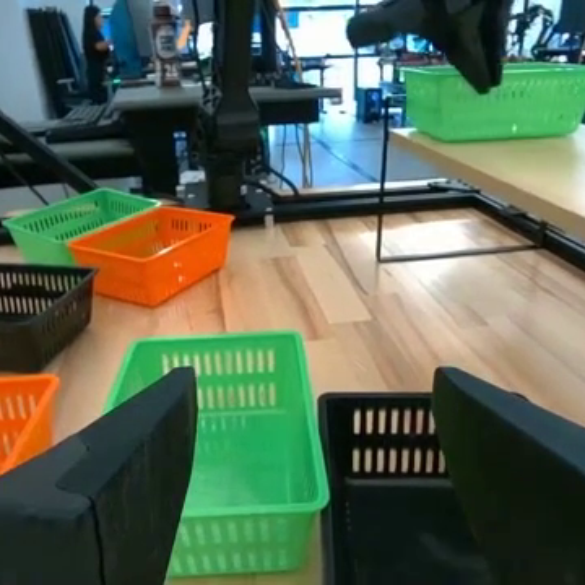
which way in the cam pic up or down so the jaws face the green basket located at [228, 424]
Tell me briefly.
Down, toward the green basket located at [228, 424].
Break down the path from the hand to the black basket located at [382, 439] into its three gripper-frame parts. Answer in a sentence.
You'd move 50 mm right, 123 mm down and 150 mm forward.
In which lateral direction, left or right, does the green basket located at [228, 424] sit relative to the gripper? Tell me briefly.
Hmm, left.
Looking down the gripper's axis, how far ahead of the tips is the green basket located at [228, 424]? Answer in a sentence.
It's 203 mm.
